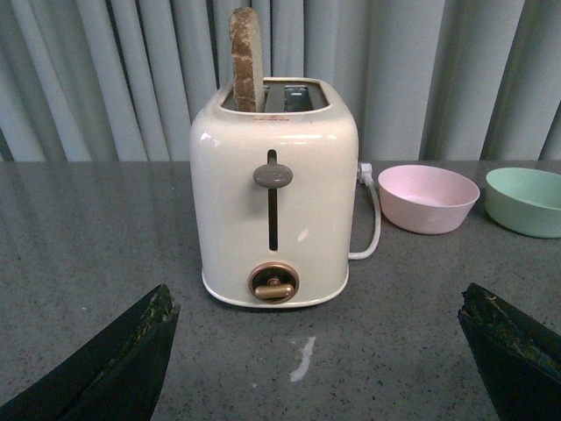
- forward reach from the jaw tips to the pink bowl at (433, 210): 255 mm
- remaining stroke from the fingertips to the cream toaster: 115 mm
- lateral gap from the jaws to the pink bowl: 159 mm right
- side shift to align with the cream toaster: 12 mm left
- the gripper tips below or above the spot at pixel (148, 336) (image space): above
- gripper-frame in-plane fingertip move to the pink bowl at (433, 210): 159 mm right, 117 mm down
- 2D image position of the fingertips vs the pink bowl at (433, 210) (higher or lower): lower
